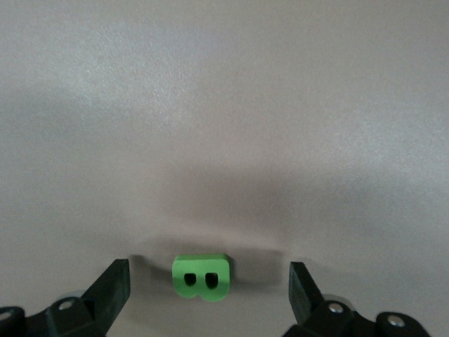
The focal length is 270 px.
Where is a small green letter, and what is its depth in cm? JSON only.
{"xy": [203, 275], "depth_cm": 14.6}
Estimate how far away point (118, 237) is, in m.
0.152
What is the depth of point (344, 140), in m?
0.147
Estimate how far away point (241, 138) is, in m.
0.146
